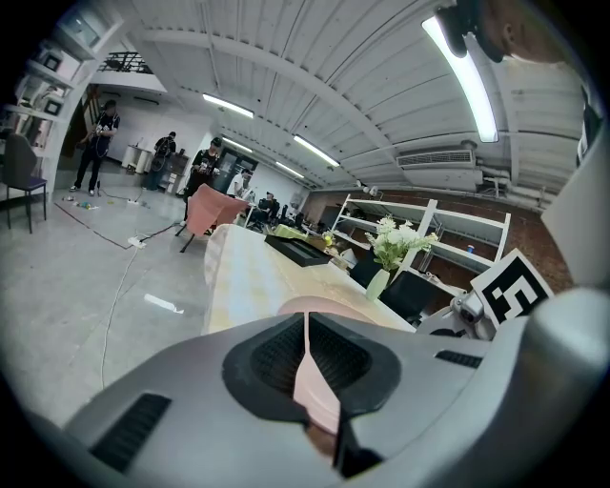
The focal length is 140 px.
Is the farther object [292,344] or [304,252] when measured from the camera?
[304,252]

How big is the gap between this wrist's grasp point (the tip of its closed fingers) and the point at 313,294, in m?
0.27

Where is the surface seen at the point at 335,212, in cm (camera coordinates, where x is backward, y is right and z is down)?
(-405.0, 90.0, -86.4)

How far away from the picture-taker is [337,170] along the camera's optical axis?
404.9 centimetres

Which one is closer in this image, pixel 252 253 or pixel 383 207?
pixel 252 253

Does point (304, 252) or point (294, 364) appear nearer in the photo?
point (294, 364)

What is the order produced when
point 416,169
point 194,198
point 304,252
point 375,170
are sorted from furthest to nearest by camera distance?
point 375,170
point 416,169
point 194,198
point 304,252

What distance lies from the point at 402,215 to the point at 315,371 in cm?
290.4

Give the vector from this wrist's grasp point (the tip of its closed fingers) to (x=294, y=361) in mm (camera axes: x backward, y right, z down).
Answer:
(29, -15, 29)

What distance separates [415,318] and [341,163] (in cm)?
383.2

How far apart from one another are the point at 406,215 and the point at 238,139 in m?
5.59

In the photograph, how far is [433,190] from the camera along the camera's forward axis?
2015mm

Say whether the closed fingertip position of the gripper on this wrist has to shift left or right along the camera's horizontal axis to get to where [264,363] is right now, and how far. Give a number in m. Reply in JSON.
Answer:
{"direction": "left", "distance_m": 0.027}

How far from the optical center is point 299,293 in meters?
0.34

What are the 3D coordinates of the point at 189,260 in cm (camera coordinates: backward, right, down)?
(-139.5, -132.1, 21.8)

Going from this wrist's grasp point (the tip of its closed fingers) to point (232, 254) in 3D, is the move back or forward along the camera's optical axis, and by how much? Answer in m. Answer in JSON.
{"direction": "forward", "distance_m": 0.247}

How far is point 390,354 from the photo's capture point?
46 mm

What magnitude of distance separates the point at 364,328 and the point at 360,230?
3.57m

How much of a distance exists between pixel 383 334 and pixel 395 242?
1.341ft

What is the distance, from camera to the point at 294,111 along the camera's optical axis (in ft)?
7.60

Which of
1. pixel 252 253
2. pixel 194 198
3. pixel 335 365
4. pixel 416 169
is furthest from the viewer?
pixel 416 169

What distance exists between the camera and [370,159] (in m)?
2.81

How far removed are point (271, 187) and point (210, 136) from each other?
2790mm

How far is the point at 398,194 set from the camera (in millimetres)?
2734

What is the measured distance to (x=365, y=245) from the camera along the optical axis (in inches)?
95.87

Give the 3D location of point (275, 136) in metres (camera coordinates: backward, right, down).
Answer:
(-3.567, -0.804, -3.036)

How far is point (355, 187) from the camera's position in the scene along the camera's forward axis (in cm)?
393.9
